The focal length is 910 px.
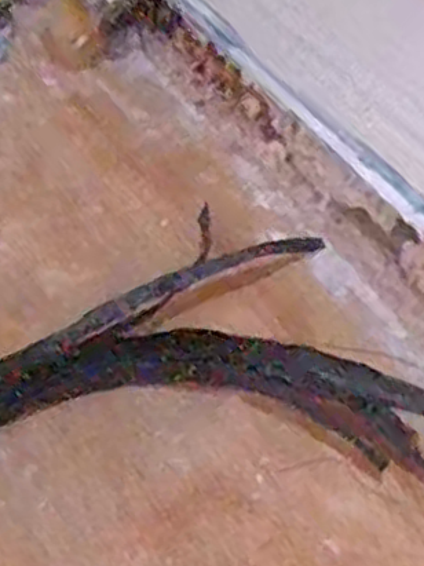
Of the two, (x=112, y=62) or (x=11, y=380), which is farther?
(x=112, y=62)

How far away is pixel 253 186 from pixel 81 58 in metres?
0.204

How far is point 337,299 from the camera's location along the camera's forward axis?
587 mm

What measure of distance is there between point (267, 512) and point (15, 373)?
0.154 metres

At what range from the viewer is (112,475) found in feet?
1.547

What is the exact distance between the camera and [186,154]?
68.4 centimetres

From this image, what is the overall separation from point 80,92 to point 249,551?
0.419m

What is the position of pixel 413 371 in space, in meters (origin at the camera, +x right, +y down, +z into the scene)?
(0.116, 0.051, 0.541)

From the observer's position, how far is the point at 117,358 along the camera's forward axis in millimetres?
514

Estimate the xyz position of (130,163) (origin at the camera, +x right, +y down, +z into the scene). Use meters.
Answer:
(-0.061, -0.089, 0.677)

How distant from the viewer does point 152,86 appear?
73.4cm

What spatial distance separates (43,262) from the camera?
0.584 m

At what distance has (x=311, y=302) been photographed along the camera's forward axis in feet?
1.908

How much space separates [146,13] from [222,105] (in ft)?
0.379

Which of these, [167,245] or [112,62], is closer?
[167,245]

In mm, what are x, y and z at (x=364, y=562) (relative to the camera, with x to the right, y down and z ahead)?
(74, 136, 454)

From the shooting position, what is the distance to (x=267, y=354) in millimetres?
528

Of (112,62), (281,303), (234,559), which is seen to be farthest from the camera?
(112,62)

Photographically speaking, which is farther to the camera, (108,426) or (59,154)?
(59,154)

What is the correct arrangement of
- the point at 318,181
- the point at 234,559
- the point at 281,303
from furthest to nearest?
the point at 318,181 > the point at 281,303 > the point at 234,559

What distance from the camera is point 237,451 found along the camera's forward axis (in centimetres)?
49.1

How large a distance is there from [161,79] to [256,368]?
31.1 cm

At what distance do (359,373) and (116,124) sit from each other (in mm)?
303
